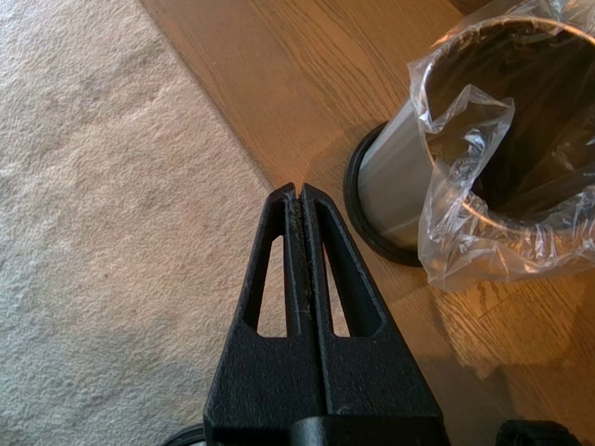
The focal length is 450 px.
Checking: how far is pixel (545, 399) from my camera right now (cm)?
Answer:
That's 68.7 centimetres.
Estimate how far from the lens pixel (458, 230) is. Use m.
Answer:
I'd estimate 0.369 metres.
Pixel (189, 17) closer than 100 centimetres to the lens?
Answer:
yes
